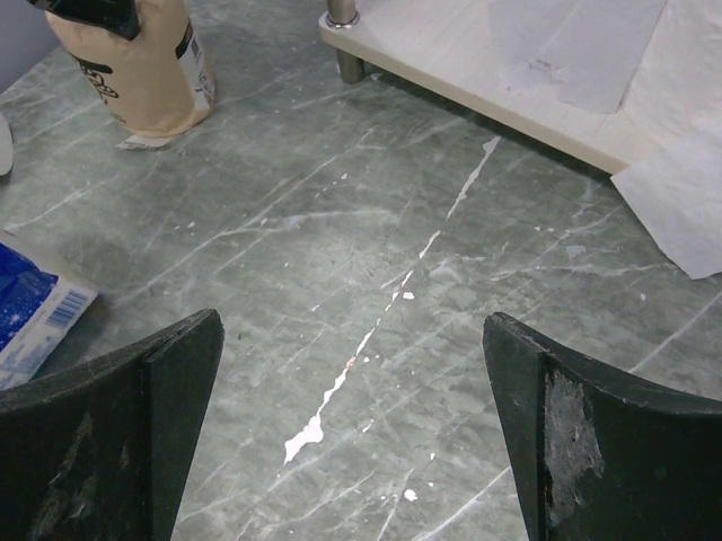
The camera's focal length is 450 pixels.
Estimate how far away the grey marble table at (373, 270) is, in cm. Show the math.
Real span ≈ 50.1 cm
Endpoints: (78, 270), (680, 270)
Apparent span = 680 - 78 = 602 px
Distance from the camera = focal length × real span / apparent span = 450 × 50.1 / 602 = 37.5 cm
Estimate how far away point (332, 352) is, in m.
0.339
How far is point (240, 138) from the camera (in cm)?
43.3
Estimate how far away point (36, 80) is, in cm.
49.5
